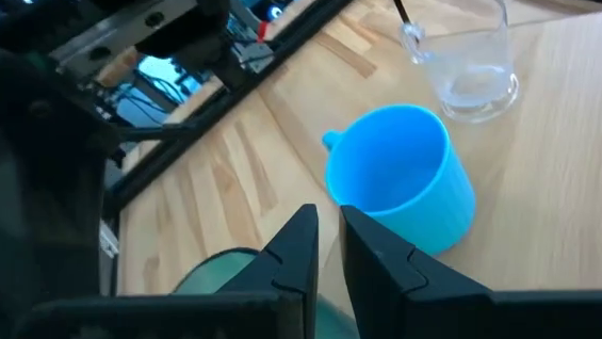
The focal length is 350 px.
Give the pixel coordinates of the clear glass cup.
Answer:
(470,60)

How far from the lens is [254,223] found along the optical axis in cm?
46.8

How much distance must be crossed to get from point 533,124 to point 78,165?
311 mm

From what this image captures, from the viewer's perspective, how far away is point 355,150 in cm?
26.7

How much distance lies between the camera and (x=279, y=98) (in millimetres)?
593

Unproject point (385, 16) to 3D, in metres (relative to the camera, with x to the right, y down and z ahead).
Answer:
(0.134, -0.244, 0.545)

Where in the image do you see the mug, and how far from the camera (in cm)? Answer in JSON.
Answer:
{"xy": [401, 177], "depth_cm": 30.0}

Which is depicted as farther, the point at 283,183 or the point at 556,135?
the point at 283,183

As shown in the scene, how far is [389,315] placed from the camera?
69mm

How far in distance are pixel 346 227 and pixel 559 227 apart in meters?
0.208

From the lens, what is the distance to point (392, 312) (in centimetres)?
6.7

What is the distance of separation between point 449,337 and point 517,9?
47.1 centimetres

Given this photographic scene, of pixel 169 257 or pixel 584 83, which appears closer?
pixel 584 83

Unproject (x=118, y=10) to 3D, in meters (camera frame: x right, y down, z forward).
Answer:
(-0.053, -0.047, 0.100)

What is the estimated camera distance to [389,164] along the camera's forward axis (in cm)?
28.8

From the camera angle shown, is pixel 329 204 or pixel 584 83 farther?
pixel 329 204

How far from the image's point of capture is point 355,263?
89 mm

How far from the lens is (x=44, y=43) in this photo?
0.095m

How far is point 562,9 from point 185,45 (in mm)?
417
